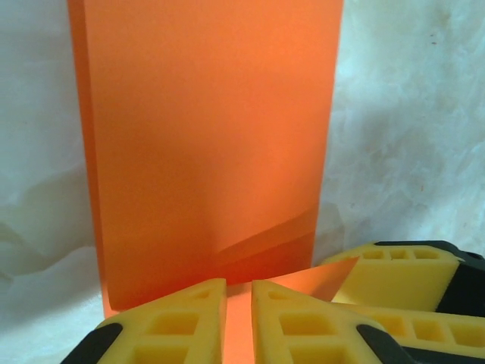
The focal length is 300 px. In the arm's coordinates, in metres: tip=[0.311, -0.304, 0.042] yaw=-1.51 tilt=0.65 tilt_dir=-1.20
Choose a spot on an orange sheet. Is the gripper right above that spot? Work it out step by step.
Orange sheet: pixel (206, 95)
Where the gripper would land: (199, 258)
Error right in the image ≈ 0.005 m
Error up in the image ≈ 0.061 m
Image right, in the arm's axes = (cos(yaw), sin(yaw)) = (cos(-1.51), sin(-1.51)) = (0.061, -0.998)
Image up, in the arm's axes = (-sin(yaw), cos(yaw)) = (0.998, 0.061)
Move = error right · image right + error up · image up = 0.005 · (0.061, -0.998) + 0.061 · (0.998, 0.061) = (0.061, -0.001) m
New position = tip + move = (0.311, -0.304) + (0.061, -0.001) = (0.372, -0.305) m
Distance to move = √(0.061² + (-0.001)²) = 0.061 m
Lined up (within 0.02 m)? 0.061 ≥ 0.02, so no
